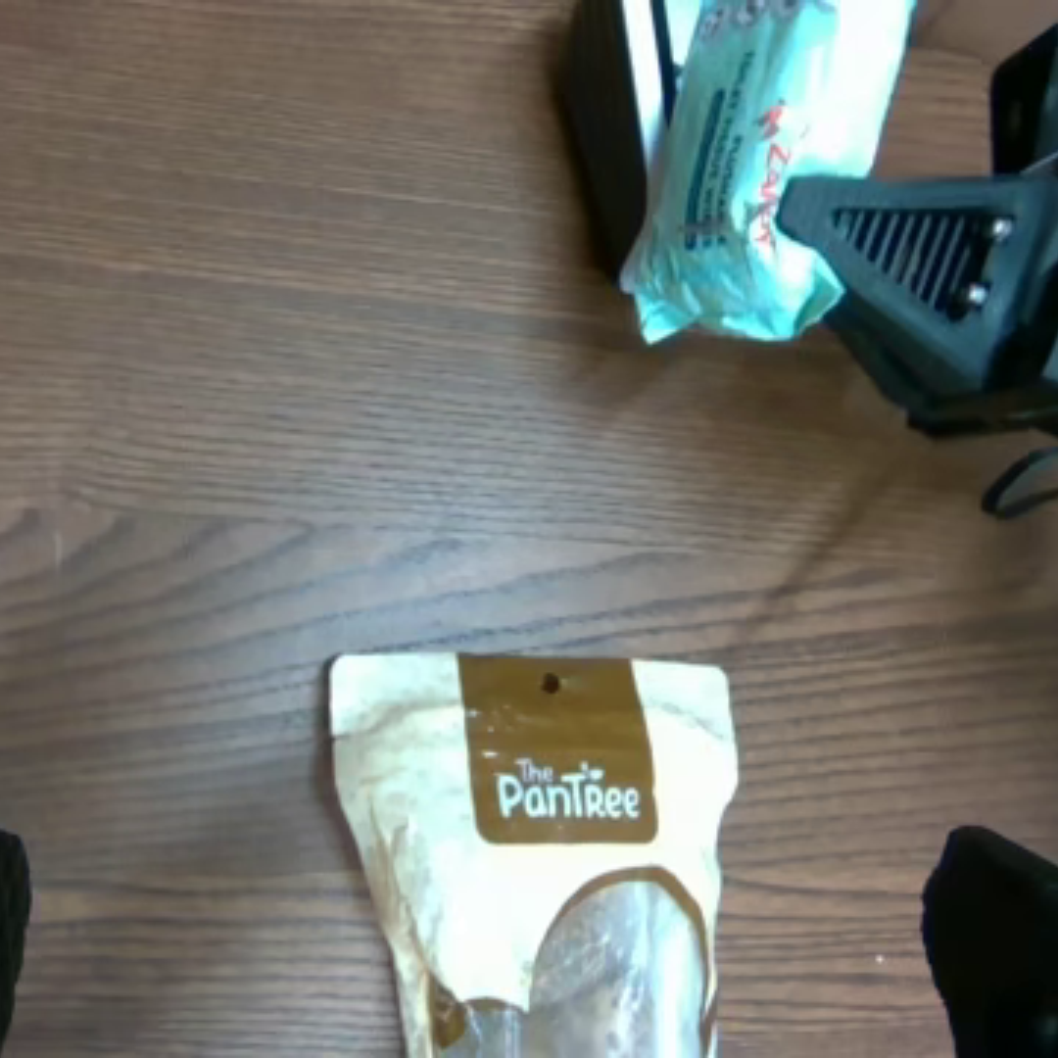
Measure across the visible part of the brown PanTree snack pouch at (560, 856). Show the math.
Actual size ~ 12.7 cm
Edge pixels: (362, 856), (715, 856)
Size in the image = 715 - 362 = 353 px
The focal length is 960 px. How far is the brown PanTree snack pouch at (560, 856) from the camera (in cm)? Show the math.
Distance from the camera = focal length * actual size / size in the image = 960 * 12.7 / 353 = 34.5 cm
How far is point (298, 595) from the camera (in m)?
0.34
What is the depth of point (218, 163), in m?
0.36
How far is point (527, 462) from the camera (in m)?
0.37
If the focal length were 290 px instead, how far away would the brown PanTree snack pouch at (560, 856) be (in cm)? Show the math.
Distance from the camera = focal length * actual size / size in the image = 290 * 12.7 / 353 = 10.4 cm
